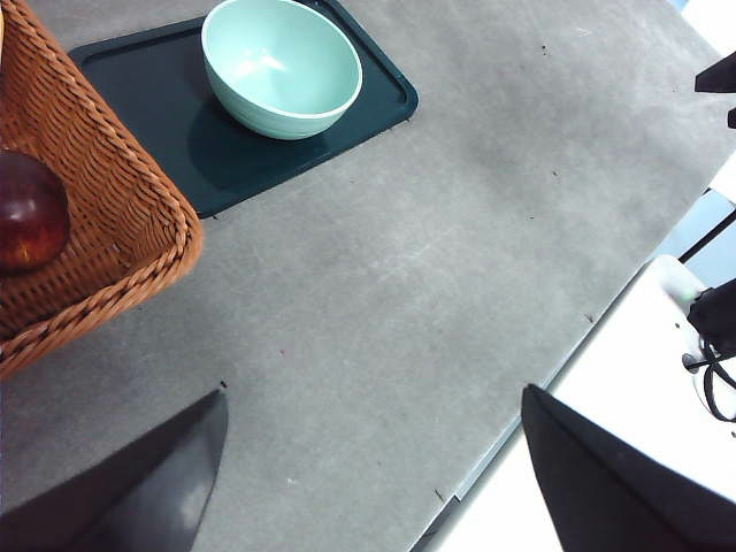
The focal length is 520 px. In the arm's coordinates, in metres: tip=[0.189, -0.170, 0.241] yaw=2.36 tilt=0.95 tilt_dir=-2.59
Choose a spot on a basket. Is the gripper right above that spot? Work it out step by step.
Basket: pixel (136, 230)
Going straight down, the gripper lands at: (260, 520)
Gap right in the image ≈ -0.098 m
Gap up in the image ≈ 0.152 m
Image right, in the arm's axes = (cos(yaw), sin(yaw)) = (cos(2.36), sin(2.36)) = (-0.710, 0.704)
Image up, in the arm's axes = (-sin(yaw), cos(yaw)) = (-0.704, -0.710)
Move = gap right × image right + gap up × image up = -0.098 × (-0.710, 0.704) + 0.152 × (-0.704, -0.710) = (-0.037, -0.177) m
New position = tip + move = (0.189, -0.170) + (-0.037, -0.177) = (0.152, -0.347) m
Distance to move = √((-0.037)² + (-0.177)²) = 0.181 m
Lined up (within 0.02 m)? 0.181 ≥ 0.02, so no
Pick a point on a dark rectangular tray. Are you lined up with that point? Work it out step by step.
Dark rectangular tray: pixel (150, 75)
Going straight down, the gripper lands at: (260, 520)
Gap right in the image ≈ -0.123 m
Gap up in the image ≈ 0.308 m
Image right, in the arm's axes = (cos(yaw), sin(yaw)) = (cos(2.36), sin(2.36)) = (-0.710, 0.704)
Image up, in the arm's axes = (-sin(yaw), cos(yaw)) = (-0.704, -0.710)
Move = gap right × image right + gap up × image up = -0.123 × (-0.710, 0.704) + 0.308 × (-0.704, -0.710) = (-0.130, -0.305) m
New position = tip + move = (0.189, -0.170) + (-0.130, -0.305) = (0.059, -0.475) m
Distance to move = √((-0.130)² + (-0.305)²) = 0.332 m
Lined up (within 0.02 m)? 0.332 ≥ 0.02, so no
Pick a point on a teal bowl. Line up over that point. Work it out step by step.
Teal bowl: pixel (284, 71)
Going straight down, the gripper lands at: (260, 520)
Gap right in the image ≈ -0.023 m, after correcting for the viewing angle (in raw pixels, the point is right of the landing spot)
Gap up in the image ≈ 0.349 m
Image right, in the arm's axes = (cos(yaw), sin(yaw)) = (cos(2.36), sin(2.36)) = (-0.710, 0.704)
Image up, in the arm's axes = (-sin(yaw), cos(yaw)) = (-0.704, -0.710)
Move = gap right × image right + gap up × image up = -0.023 × (-0.710, 0.704) + 0.349 × (-0.704, -0.710) = (-0.229, -0.264) m
New position = tip + move = (0.189, -0.170) + (-0.229, -0.264) = (-0.040, -0.434) m
Distance to move = √((-0.229)² + (-0.264)²) = 0.349 m
Lined up before moving (within 0.02 m)? 0.349 ≥ 0.02, so no
